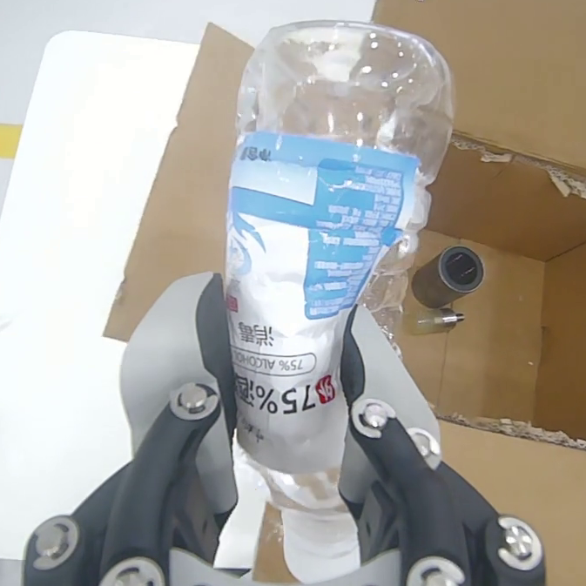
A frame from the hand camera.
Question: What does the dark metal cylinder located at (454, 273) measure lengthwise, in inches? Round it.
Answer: Approximately 3 in.

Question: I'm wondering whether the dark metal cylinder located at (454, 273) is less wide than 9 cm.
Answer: Yes.

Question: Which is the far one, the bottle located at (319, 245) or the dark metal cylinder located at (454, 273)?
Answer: The dark metal cylinder.

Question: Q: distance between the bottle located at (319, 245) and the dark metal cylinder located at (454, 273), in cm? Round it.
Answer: Approximately 39 cm.

